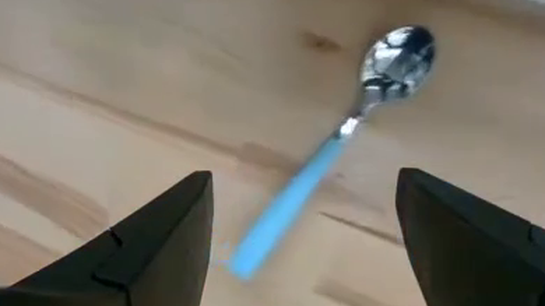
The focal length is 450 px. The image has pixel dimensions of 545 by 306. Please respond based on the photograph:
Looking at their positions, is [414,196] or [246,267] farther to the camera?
[246,267]

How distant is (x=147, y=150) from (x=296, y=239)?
0.319 feet

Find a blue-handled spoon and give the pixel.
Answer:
(337, 141)

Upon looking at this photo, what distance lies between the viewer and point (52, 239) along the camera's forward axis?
0.937 ft

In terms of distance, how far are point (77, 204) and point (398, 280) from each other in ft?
0.622

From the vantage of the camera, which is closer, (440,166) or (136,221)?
(136,221)

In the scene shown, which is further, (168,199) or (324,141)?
(324,141)

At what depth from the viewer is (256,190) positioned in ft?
0.824

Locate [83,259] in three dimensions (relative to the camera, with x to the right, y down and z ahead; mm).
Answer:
(-27, 15, 66)

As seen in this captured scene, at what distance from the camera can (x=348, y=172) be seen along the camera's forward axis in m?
0.239

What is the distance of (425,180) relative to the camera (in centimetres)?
9.8

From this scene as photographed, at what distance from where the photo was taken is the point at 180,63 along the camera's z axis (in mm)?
245

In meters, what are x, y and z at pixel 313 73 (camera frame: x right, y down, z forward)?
(0.021, -0.041, 0.231)

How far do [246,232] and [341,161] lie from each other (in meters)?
0.067

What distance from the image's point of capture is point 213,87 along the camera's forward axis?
244mm

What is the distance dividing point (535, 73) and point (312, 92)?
10.6 cm

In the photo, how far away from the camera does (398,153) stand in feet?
0.758

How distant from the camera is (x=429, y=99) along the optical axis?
0.731ft
